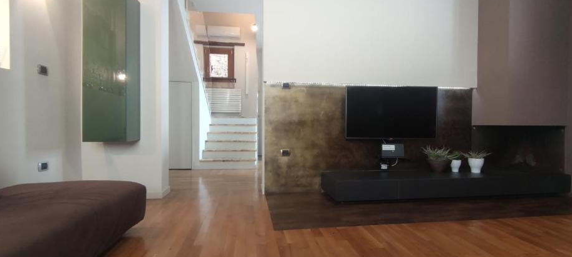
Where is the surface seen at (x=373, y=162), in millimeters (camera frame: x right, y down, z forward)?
(1219, 482, 3965)

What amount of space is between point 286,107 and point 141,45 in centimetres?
196

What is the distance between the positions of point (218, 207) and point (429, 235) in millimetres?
2180

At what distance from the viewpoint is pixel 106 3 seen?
10.6ft

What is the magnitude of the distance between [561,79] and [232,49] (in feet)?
26.0

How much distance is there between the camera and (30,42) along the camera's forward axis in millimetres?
3274

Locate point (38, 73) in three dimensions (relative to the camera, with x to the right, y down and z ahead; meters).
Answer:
(-2.79, -0.62, 3.40)

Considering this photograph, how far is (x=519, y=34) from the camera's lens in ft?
11.4

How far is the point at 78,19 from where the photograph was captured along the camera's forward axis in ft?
12.5

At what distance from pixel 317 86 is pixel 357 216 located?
1799 mm

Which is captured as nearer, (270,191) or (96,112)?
(96,112)

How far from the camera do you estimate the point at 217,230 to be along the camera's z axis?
2.55 metres

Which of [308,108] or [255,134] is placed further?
[255,134]

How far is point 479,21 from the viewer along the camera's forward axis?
3.95m

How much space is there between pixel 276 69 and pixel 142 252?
8.26ft

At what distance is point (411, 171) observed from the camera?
3.88 meters

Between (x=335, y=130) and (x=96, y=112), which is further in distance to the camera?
(x=335, y=130)

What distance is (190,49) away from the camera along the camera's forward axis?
5.77 meters

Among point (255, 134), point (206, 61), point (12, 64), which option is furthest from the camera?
point (206, 61)

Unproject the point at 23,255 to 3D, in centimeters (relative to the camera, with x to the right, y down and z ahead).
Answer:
(-111, 54, 127)

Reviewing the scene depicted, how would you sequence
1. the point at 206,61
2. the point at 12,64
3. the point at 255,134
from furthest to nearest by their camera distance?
1. the point at 206,61
2. the point at 255,134
3. the point at 12,64

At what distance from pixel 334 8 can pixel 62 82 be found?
11.9ft

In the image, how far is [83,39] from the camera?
10.5 ft
